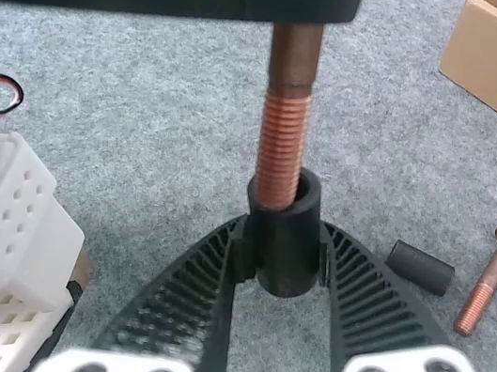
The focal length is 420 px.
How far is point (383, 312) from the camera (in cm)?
9.2
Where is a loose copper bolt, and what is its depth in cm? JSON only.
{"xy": [491, 275], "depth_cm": 23.6}
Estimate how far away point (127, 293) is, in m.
0.222
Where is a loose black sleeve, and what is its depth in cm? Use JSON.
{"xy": [421, 265], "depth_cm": 22.9}
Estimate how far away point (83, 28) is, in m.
0.338
